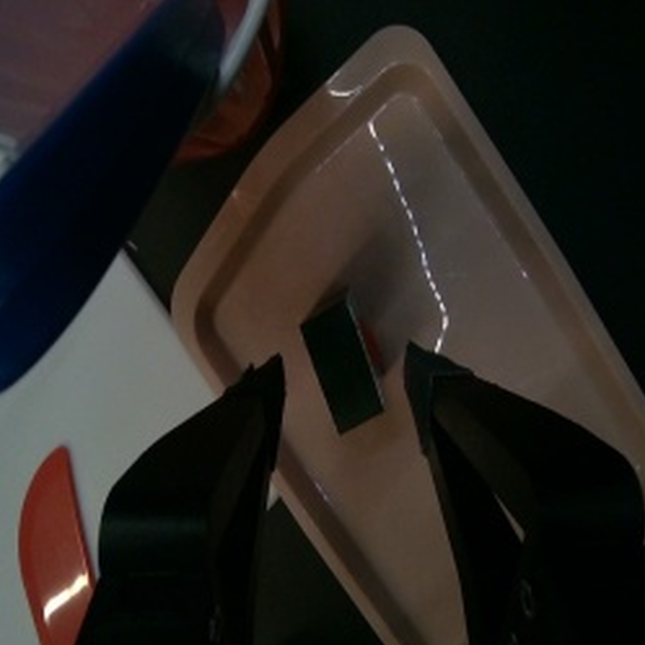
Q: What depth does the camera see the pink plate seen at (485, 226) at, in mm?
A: Depth: 193 mm.
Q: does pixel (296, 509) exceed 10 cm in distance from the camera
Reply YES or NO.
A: YES
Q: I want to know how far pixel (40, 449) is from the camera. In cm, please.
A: Somewhere near 22.3 cm.
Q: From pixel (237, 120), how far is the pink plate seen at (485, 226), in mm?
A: Around 124 mm, point to point.
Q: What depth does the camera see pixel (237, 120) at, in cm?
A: It's roughly 19.0 cm from the lens.
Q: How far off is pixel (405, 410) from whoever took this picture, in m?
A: Depth: 0.203 m.
